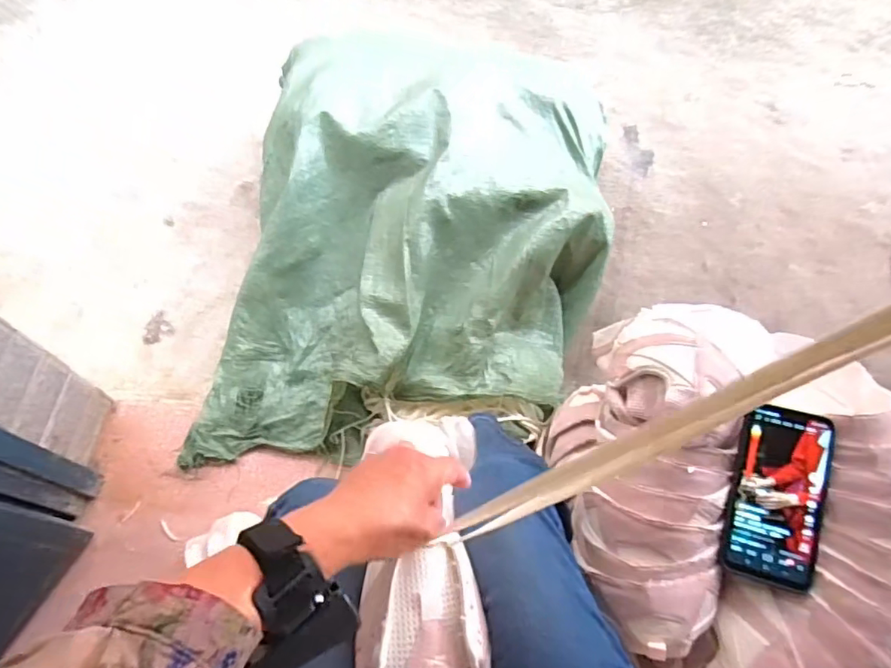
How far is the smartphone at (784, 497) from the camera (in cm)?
51.3
